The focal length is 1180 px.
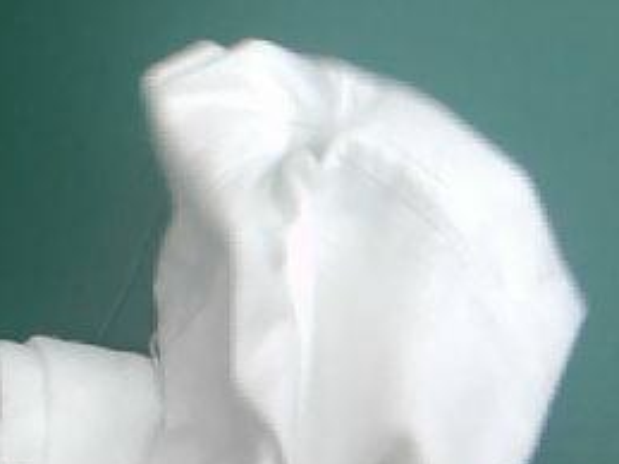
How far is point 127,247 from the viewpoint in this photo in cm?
25.2

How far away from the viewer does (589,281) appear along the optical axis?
0.247 meters

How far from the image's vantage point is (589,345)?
0.803 ft

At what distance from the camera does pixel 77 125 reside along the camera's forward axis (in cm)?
25.7

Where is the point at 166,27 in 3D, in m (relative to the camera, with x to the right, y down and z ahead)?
(-0.032, -0.045, 0.259)

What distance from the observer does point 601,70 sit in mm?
254

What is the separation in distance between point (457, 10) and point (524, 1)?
0.046 feet

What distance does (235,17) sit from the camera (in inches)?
10.20

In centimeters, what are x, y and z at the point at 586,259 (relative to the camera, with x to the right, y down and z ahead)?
(5.7, 0.6, 24.7)

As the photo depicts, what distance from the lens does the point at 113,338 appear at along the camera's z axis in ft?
0.817

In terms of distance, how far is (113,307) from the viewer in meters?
0.250

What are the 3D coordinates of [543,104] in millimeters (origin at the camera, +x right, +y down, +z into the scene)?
(49, -27, 253)

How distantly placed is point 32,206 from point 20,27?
41 mm

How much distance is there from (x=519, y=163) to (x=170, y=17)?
82mm

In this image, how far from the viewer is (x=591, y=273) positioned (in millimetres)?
247
